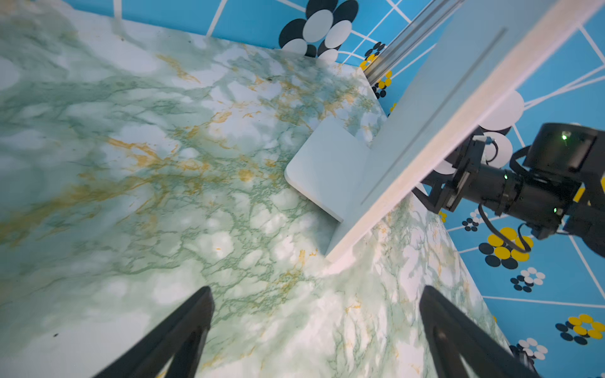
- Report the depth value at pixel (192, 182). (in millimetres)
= 189
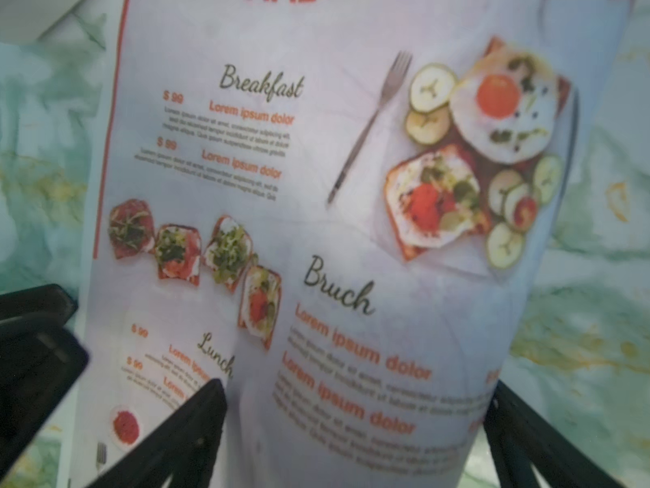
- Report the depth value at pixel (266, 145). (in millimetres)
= 104
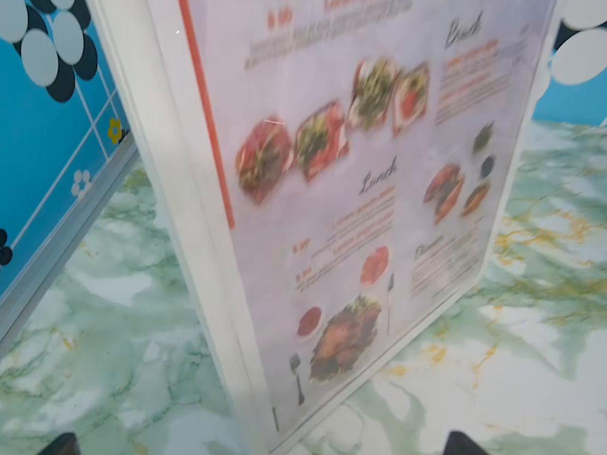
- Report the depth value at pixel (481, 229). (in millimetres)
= 288
